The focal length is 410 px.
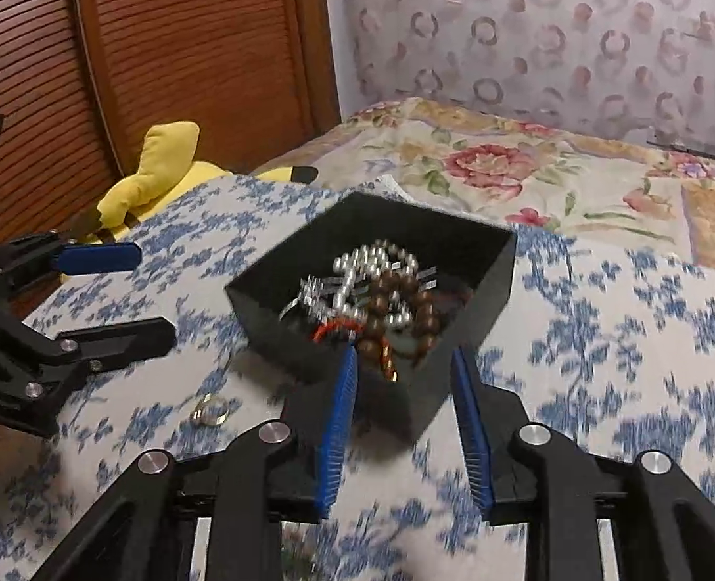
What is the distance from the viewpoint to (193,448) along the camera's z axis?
213mm

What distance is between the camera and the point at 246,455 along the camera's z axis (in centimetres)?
7.5

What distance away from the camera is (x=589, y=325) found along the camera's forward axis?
0.234 meters

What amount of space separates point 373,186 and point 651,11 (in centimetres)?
160.0

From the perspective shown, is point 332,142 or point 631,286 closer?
point 631,286

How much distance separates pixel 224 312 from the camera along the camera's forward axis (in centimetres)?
30.1

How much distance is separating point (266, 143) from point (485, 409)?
126.0 cm

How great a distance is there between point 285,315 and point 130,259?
0.112m

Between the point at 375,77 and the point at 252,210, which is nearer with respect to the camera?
the point at 252,210

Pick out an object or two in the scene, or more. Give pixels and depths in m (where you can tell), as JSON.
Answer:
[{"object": "box", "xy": [406, 398], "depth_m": 0.166}, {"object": "ring", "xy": [211, 410]}]

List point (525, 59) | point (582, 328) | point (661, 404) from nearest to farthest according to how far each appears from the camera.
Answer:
point (661, 404)
point (582, 328)
point (525, 59)

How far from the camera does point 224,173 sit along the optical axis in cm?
73.5

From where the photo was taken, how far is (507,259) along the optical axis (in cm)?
22.3

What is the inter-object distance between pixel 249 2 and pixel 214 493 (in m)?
1.264

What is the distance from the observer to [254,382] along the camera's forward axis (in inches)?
9.69

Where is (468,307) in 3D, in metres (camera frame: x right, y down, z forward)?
(0.054, 0.009, 0.194)

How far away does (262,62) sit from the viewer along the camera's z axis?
1.074 metres

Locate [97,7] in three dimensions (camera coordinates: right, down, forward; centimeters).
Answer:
(-59.5, -58.3, 57.9)
